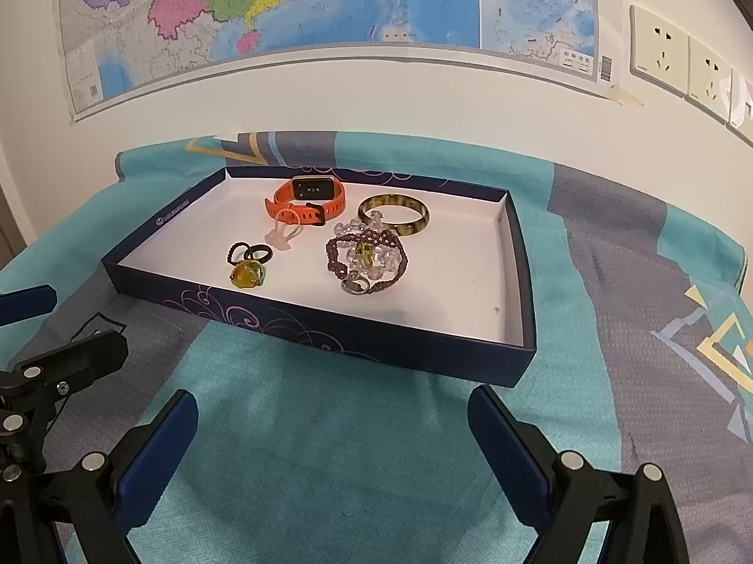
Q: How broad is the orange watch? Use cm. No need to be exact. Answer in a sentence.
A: To grasp the orange watch, the gripper must open about 7cm.
